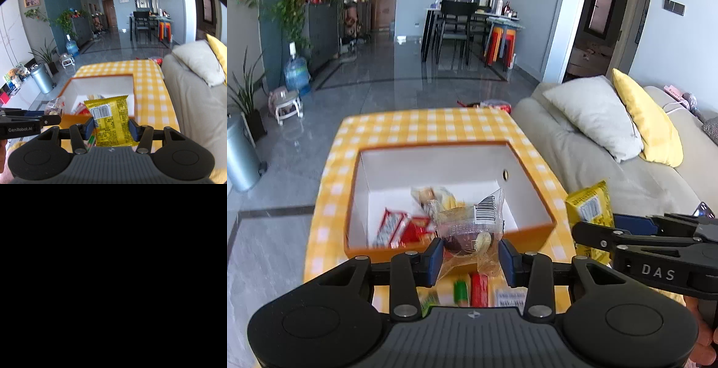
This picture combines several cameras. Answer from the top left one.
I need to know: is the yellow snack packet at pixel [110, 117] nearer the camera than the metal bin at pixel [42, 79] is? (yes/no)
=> Yes
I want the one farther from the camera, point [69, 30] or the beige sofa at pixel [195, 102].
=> point [69, 30]
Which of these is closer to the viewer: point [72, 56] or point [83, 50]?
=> point [72, 56]
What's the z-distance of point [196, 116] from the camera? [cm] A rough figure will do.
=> 37
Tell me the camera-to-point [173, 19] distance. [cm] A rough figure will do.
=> 183
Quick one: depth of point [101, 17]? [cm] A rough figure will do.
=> 432
